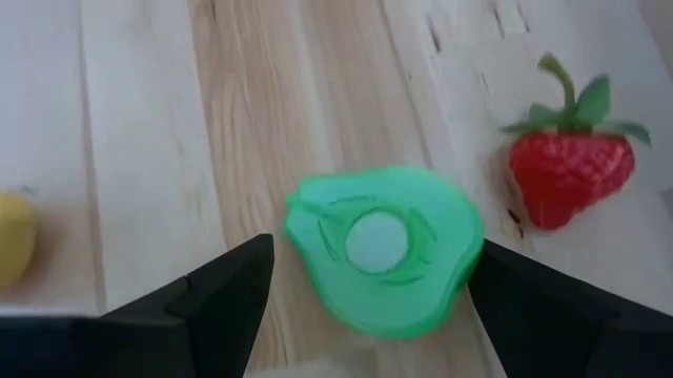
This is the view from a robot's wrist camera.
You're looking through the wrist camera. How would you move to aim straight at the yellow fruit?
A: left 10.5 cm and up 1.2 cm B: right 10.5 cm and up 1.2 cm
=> A
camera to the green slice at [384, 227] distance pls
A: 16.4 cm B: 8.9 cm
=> B
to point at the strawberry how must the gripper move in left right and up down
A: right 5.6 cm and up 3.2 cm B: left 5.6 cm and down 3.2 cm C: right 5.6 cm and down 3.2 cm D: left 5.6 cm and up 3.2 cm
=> A
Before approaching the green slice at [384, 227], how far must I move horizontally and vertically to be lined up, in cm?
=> Right 0.2 cm and up 1.5 cm.
